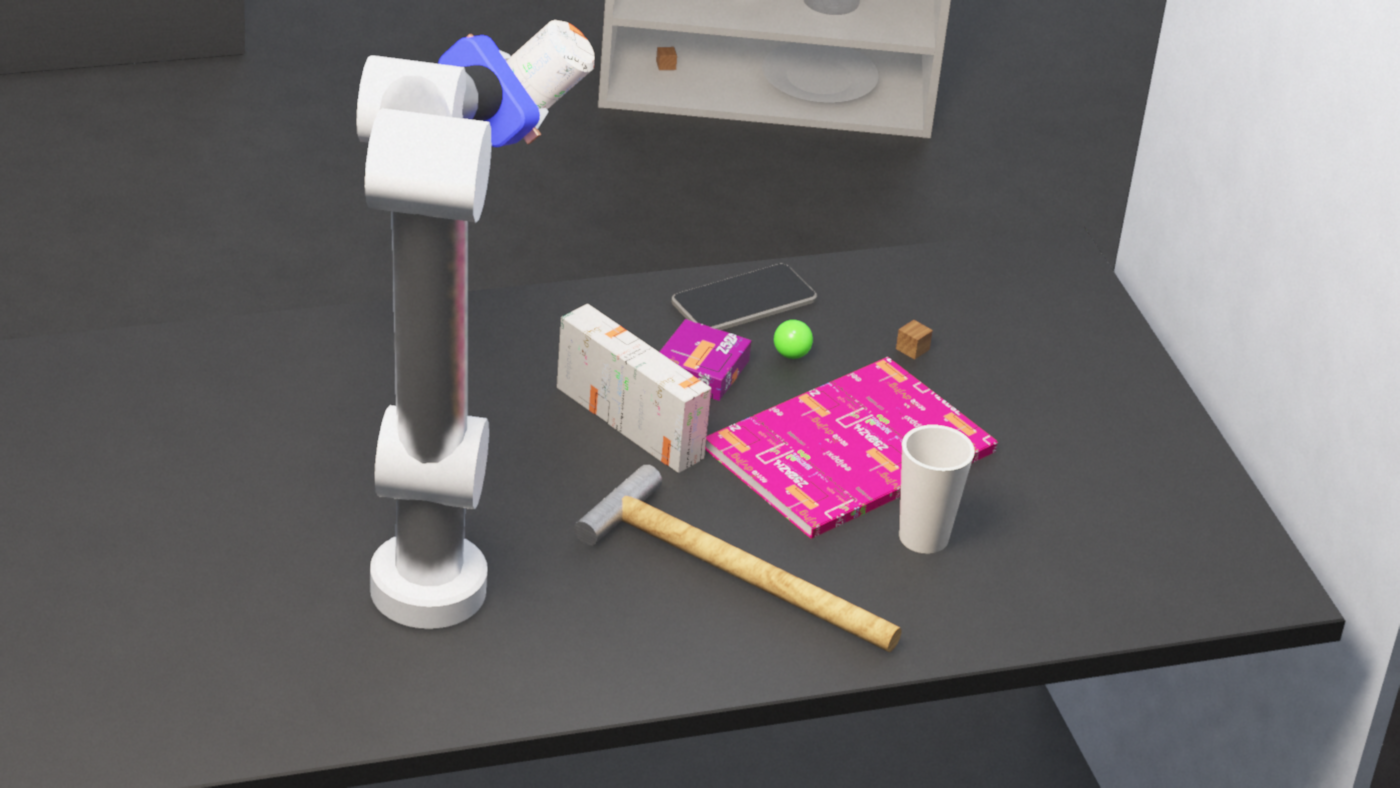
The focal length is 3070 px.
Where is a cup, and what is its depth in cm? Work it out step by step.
Position in the image: (932, 485)
Opposite edges: (934, 552), (938, 426)
Size in the image = sqrt((938 - 934)^2 + (552 - 426)^2) = 126 px
Actual size ≈ 12.3 cm
Depth = focal length * actual size / size in the image = 3070 * 12.3 / 126 = 299.7 cm
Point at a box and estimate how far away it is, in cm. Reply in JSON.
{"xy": [708, 355], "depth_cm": 313.3}
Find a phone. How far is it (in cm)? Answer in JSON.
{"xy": [745, 297], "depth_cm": 325.2}
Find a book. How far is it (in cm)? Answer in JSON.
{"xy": [838, 445], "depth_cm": 305.5}
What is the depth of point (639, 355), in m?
3.020
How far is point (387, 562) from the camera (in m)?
2.830
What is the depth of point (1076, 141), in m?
4.860
